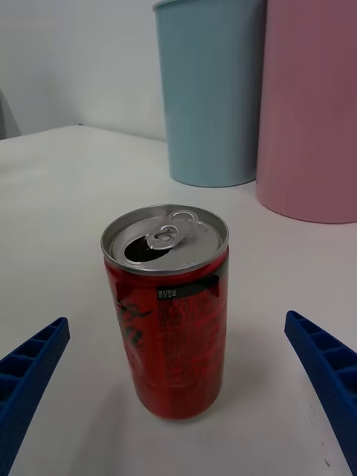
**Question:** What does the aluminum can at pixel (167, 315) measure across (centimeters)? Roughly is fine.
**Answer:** About 5 cm.

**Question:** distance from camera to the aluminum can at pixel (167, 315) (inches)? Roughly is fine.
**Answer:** About 4 in.

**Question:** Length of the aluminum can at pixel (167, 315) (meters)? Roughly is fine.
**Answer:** About 0.11 m.

